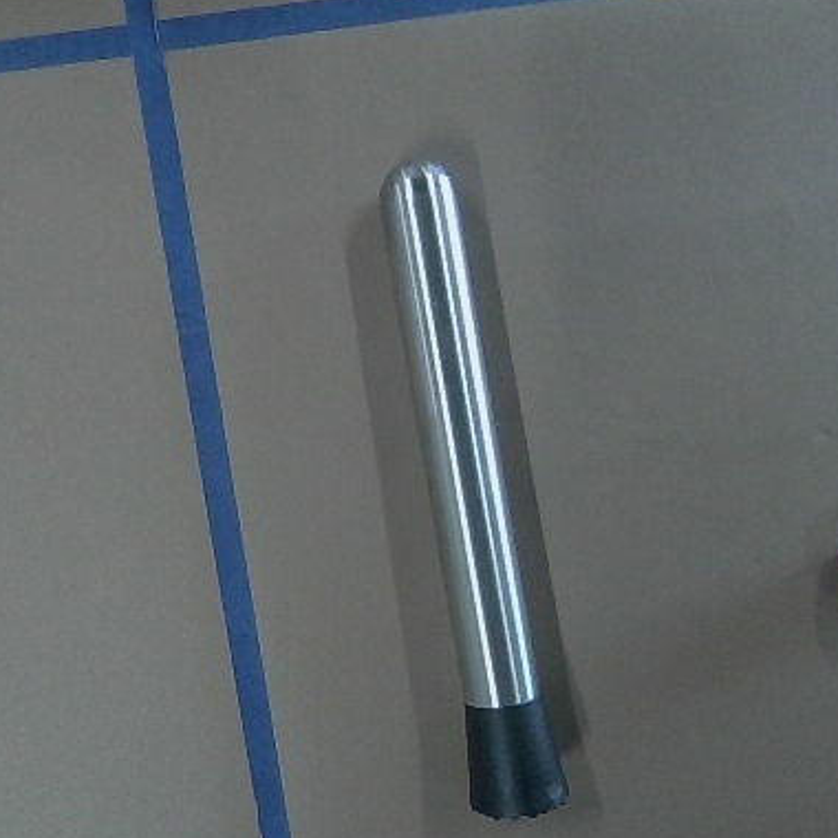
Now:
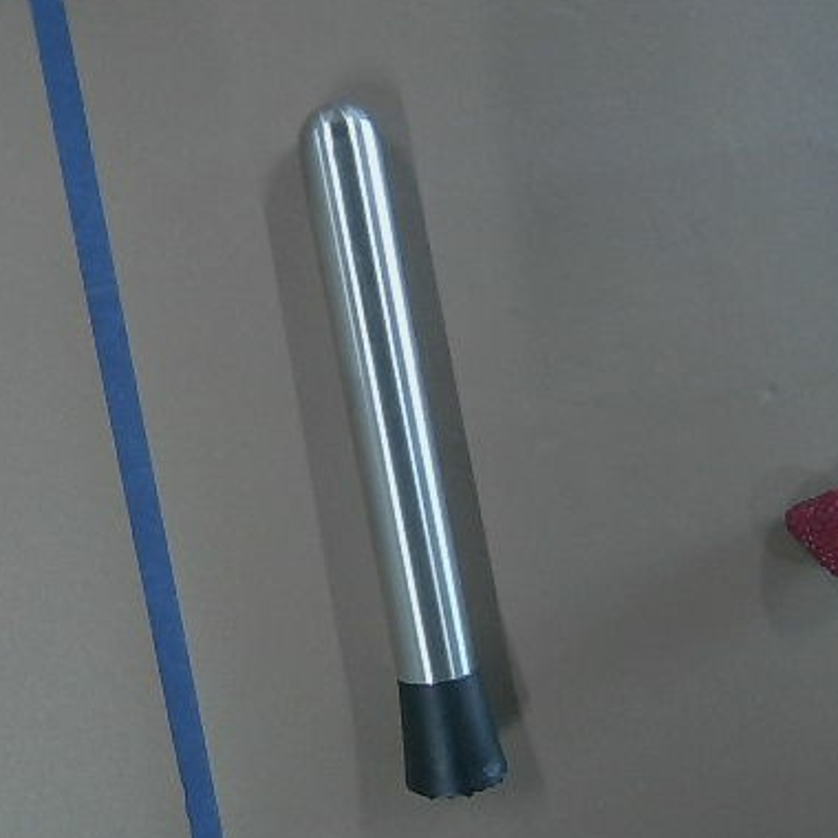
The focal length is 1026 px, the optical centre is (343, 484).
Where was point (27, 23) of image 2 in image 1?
[131, 83]
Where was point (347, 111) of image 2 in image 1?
[427, 167]
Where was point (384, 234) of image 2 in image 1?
[460, 282]
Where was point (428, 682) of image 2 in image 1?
[495, 706]
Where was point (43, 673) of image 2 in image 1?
[128, 689]
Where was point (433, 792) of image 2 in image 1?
[497, 813]
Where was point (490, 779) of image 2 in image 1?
[553, 802]
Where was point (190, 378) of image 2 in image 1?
[273, 412]
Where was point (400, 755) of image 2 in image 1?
[464, 777]
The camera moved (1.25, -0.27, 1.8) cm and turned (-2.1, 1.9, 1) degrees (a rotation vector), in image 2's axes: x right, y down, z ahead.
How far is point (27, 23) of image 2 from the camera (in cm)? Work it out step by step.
Same point in image 1: (131, 83)
Lens distortion: small
Corrected for the turn = (131, 83) rotated by (2.1, -1.9, -1) degrees = (84, 40)
Parallax in x = 84 − 27 = 57 px
Pixels from centre = 84 − 343 = -259 px
Depth = (focal length × move right − pixels from centre × move ahead) ÷ parallax = (1026 × 1.25 − (-259) × 1.8) ÷ 57 = (1282.5 − (-466.2)) ÷ 57 = 1748.7 ÷ 57 = 30.7 cm
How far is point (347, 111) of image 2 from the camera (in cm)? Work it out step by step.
Same point in image 1: (427, 167)
Lens distortion: small
Corrected for the turn = (427, 167) rotated by (2.1, -1.9, -1) degrees = (388, 125)
Parallax in x = 388 − 347 = 41 px
Pixels from centre = 388 − 343 = 45 px
Depth = (focal length × move right − pixels from centre × move ahead) ÷ parallax = (1026 × 1.25 − 45 × 1.8) ÷ 41 = (1282.5 − 81) ÷ 41 = 1201.5 ÷ 41 = 29.3 cm
